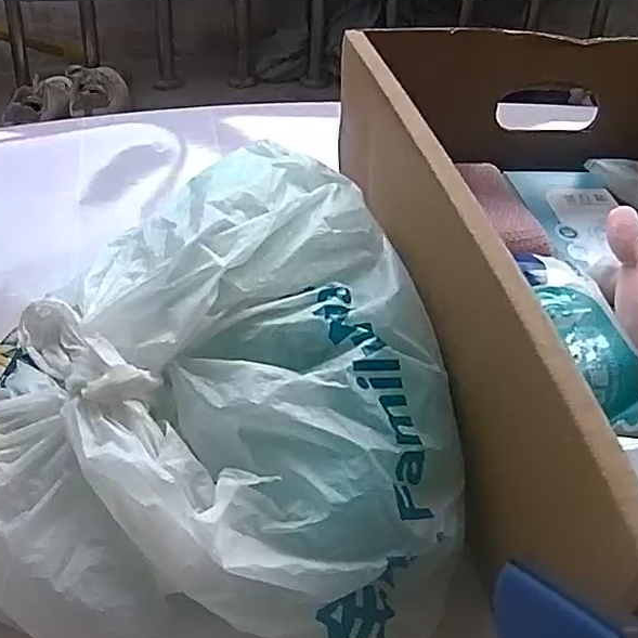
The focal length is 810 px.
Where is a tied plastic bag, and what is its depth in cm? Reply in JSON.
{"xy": [207, 490], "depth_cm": 25.1}
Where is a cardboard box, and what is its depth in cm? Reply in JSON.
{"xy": [556, 499], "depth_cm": 22.0}
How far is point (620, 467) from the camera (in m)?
0.19
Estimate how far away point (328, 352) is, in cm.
27.7
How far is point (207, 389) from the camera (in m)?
0.27
